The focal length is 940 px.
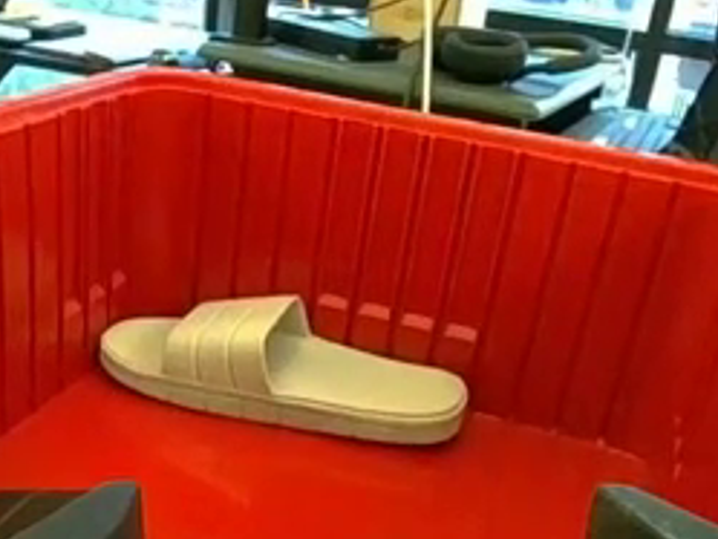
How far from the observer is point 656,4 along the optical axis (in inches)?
130.25

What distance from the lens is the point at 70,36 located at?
241.4 cm

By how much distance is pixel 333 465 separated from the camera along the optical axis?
570 mm

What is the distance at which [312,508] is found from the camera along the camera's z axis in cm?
52.4

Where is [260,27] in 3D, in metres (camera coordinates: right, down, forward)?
(-0.136, -0.325, 1.297)

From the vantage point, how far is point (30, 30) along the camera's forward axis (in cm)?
237.2

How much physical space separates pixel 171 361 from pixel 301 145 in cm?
17.2

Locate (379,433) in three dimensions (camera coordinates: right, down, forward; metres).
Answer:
(0.012, 0.106, 0.599)

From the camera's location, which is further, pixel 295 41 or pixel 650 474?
pixel 295 41

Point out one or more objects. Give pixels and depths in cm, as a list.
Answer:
- bin (304, 217): 66.3 cm

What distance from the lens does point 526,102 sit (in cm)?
114.9

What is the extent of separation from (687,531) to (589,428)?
22.71 inches

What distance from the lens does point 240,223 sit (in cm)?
67.6

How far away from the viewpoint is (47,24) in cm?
247.3

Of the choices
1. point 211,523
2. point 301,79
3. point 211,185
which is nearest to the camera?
point 211,523

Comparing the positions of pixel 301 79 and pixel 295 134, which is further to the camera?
pixel 301 79

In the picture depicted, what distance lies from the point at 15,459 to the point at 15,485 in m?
0.027

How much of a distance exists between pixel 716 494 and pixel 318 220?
1.101 ft
